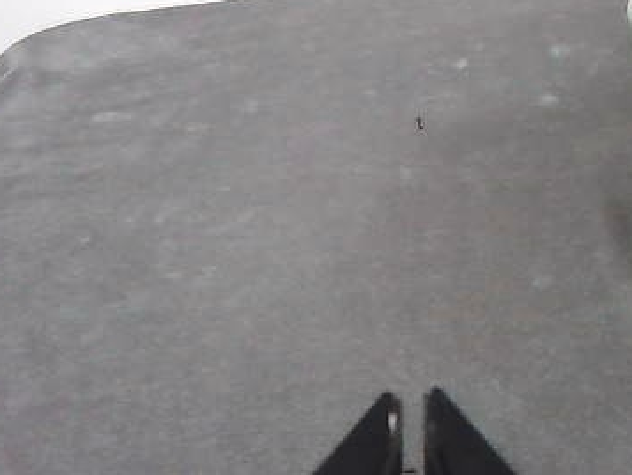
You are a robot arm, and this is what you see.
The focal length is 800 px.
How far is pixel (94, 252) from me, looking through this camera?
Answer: 41.6 cm from the camera.
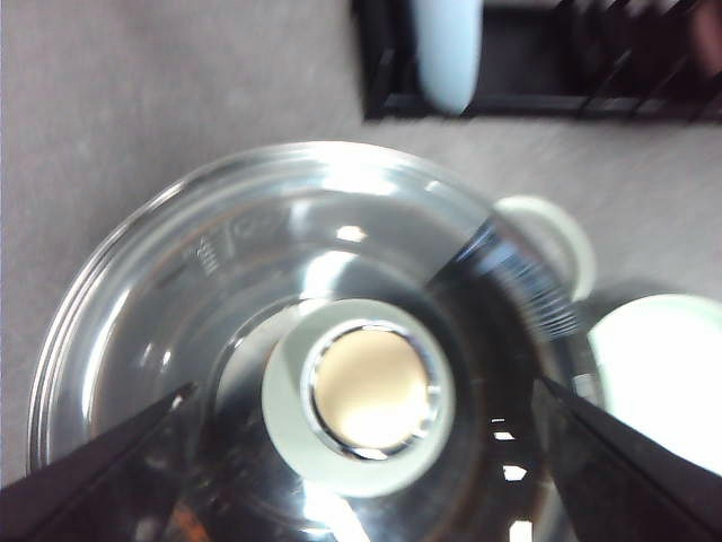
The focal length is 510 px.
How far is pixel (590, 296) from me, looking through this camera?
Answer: 41.6 cm from the camera.
